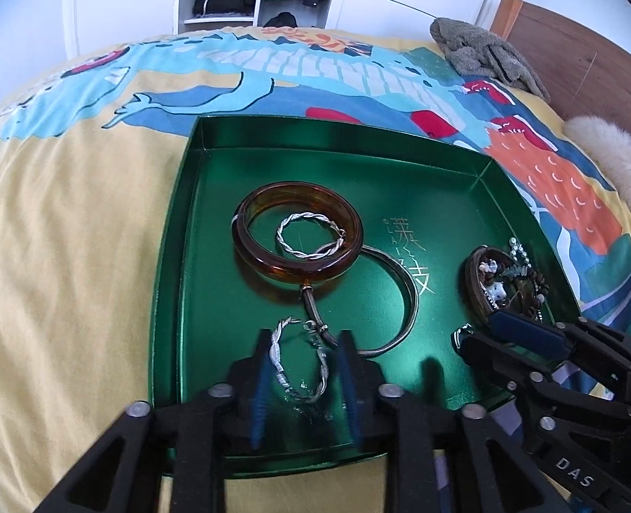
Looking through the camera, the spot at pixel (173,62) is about 0.335 m away.
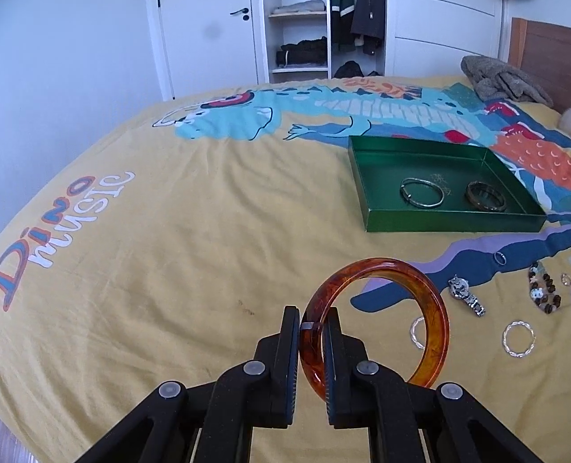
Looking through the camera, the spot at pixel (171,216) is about 0.387 m away.
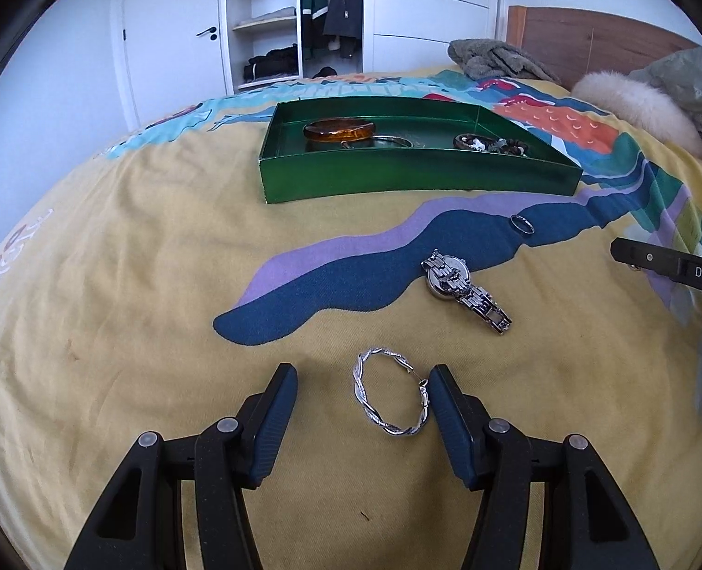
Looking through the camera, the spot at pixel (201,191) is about 0.214 m away.
